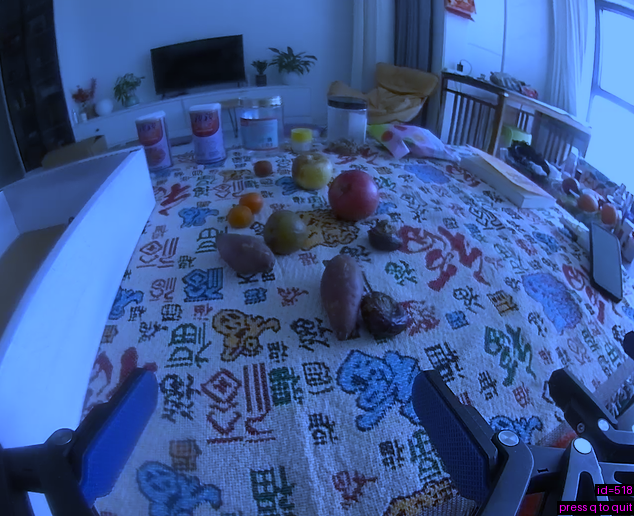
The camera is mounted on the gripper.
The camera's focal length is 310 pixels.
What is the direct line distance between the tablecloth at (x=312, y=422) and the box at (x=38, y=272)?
~9.4 inches

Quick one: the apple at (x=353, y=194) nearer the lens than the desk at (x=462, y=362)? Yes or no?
no

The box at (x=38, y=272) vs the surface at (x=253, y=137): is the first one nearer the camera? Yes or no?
yes

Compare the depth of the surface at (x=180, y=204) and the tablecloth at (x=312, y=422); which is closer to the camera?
the tablecloth at (x=312, y=422)

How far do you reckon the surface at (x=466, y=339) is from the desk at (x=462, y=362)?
~1.1 inches

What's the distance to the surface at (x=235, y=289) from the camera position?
~11.9 inches

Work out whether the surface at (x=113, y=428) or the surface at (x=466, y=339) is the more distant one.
the surface at (x=466, y=339)

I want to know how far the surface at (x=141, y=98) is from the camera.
~93.6 inches

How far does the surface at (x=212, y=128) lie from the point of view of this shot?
~21.3 inches

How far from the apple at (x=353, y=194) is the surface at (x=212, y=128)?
~13.5 inches

